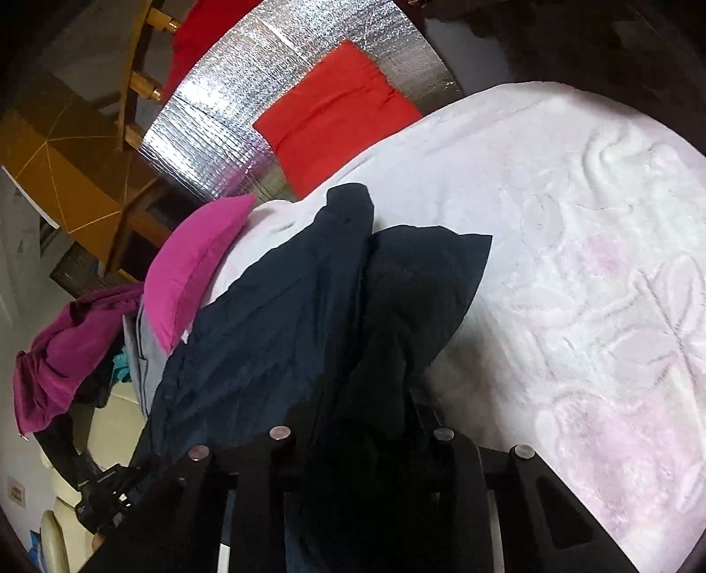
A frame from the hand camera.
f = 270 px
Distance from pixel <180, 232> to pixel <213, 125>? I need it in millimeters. 462
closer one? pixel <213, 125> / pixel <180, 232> pixel <180, 232>
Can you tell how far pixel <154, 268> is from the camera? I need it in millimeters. 538
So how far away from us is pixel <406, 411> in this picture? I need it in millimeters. 94
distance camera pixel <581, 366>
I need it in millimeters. 110
